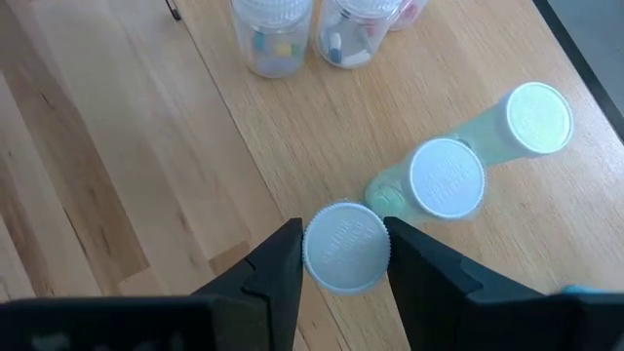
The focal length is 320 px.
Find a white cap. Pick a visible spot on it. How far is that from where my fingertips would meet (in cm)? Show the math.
Where the fingertips would meet: pixel (348, 229), depth ≈ 10.9 cm
White cap: pixel (345, 237), depth ≈ 9.1 cm
Forward = object depth - fingertip depth = 9.1 - 10.9 = -1.8 cm
Right of the fingertips ≈ -0.3 cm
Down from the fingertips ≈ -0.1 cm
Straight-line distance = √(forward² + right² + down²) = √((-1.8)² + (-0.3)² + (-0.1)²) = 1.8 cm
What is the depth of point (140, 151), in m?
0.29
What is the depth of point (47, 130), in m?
0.28
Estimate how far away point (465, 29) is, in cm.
18.4
